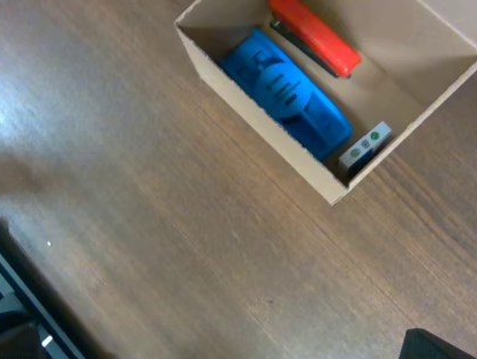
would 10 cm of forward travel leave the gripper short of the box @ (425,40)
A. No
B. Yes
B
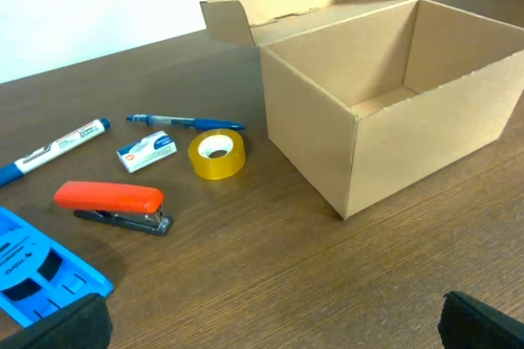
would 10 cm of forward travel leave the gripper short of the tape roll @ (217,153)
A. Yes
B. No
A
